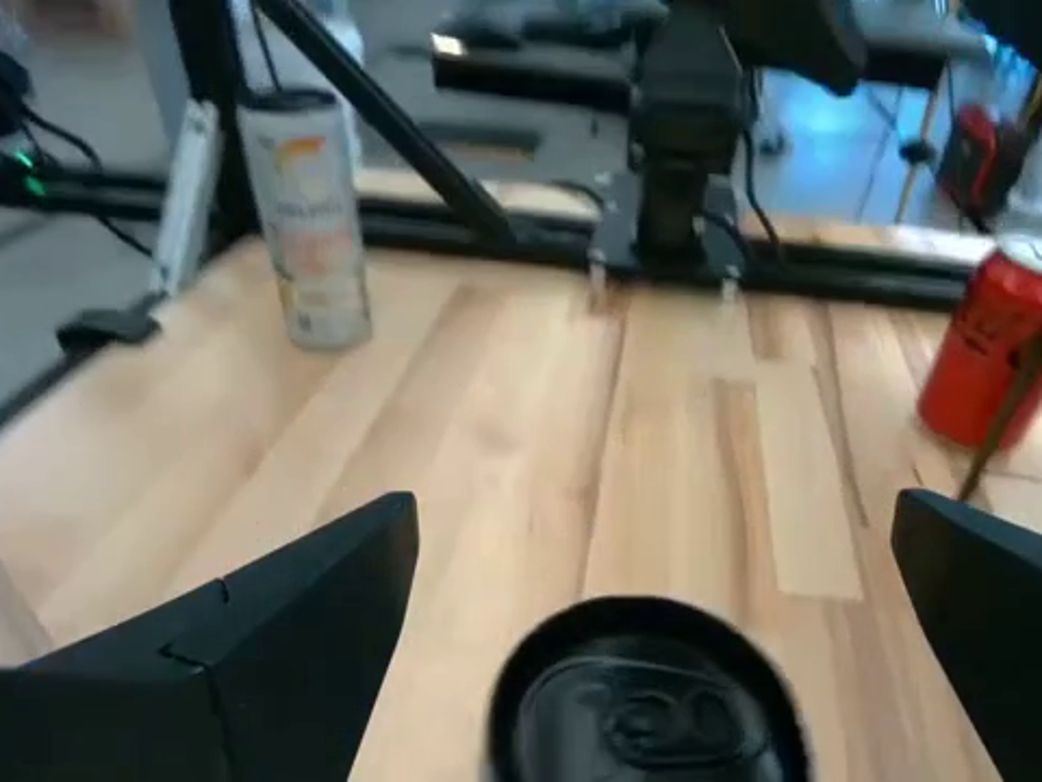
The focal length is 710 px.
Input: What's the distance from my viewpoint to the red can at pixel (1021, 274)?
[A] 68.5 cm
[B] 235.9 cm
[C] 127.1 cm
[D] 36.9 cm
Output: D
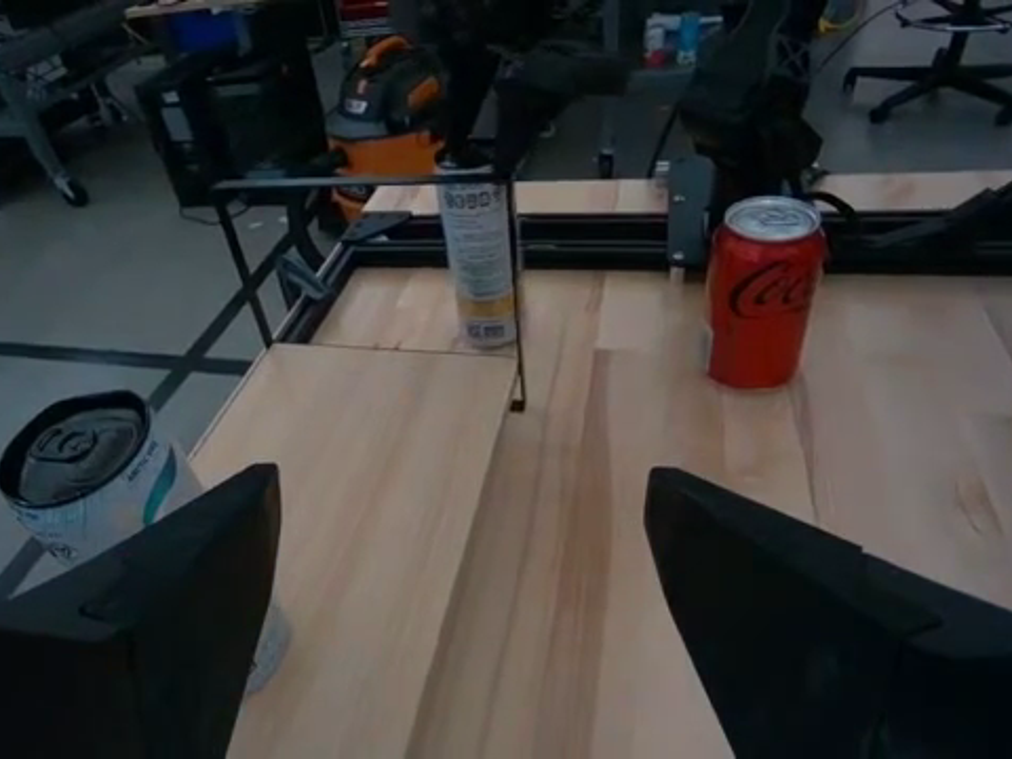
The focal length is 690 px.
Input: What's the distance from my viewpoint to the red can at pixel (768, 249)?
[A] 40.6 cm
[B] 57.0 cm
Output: A
